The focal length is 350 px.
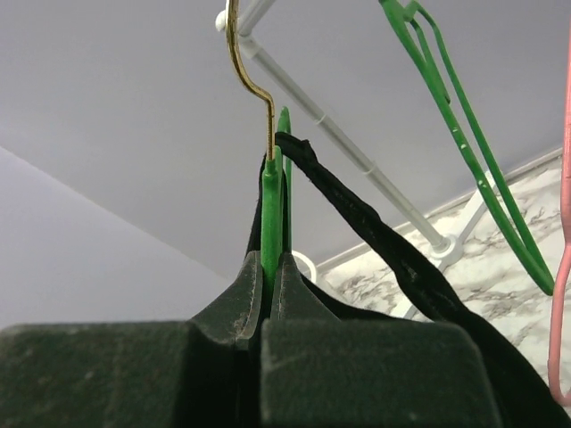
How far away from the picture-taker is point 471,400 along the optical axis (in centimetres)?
2.9

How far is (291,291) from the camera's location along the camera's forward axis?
0.100m

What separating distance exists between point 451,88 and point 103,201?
0.887m

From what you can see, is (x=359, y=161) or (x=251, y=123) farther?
(x=251, y=123)

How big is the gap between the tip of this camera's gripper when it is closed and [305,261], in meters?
0.596

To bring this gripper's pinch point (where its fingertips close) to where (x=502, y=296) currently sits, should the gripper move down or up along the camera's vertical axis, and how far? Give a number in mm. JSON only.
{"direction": "down", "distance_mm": 108}

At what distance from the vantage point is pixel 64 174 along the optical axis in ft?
2.971

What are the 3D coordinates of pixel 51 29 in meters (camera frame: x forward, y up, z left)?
(0.638, 0.343, 0.436)

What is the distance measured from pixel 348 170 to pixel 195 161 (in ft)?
1.140

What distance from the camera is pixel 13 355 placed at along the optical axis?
1.28 inches

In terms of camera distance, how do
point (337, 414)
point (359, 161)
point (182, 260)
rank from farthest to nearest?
1. point (182, 260)
2. point (359, 161)
3. point (337, 414)

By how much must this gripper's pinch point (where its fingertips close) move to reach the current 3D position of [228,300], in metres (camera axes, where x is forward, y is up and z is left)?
(-0.054, -0.003, 0.010)

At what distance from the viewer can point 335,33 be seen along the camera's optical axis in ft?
1.873

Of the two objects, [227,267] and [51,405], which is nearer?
[51,405]

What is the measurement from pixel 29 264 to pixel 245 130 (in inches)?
22.75

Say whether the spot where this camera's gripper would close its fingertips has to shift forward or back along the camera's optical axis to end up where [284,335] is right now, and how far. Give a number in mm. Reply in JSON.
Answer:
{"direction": "back", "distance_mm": 116}

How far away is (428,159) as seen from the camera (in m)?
0.706

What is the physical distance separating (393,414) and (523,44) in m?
0.683

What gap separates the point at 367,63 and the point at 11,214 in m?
0.849

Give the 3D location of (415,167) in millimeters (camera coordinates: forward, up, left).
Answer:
(724, 101, -264)

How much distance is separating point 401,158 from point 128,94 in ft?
1.878

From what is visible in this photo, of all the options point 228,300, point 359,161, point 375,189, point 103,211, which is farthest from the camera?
point 103,211

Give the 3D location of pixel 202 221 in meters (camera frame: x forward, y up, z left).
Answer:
(0.952, -0.015, 0.233)

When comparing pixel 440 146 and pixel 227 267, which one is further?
pixel 227 267

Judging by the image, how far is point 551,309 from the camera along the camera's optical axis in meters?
0.469

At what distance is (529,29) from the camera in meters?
0.523

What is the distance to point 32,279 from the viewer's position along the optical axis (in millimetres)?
777
